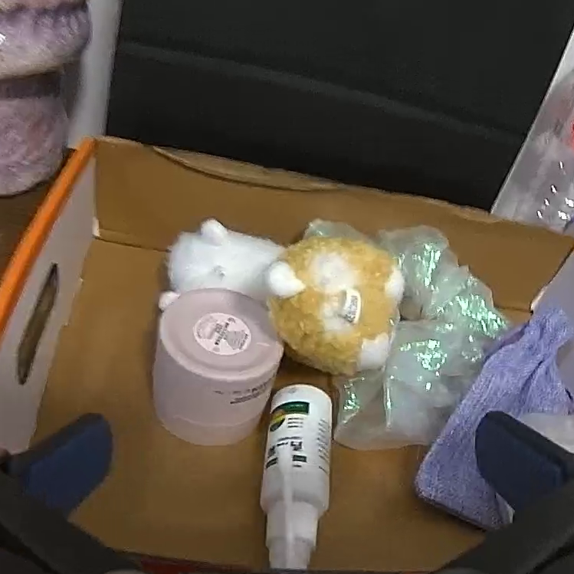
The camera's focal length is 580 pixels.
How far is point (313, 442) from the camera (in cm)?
24.0
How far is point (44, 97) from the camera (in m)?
0.348
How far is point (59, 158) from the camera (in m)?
0.395
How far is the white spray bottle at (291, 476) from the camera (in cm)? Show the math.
Actual size ~ 2.8 cm
Edges: (262, 476), (329, 478)
Size in pixels = sqrt((329 - 262)**2 + (478 - 476)**2) = 67 px
Depth = focal length * actual size / size in pixels = 580 * 2.8 / 67 = 24.2 cm
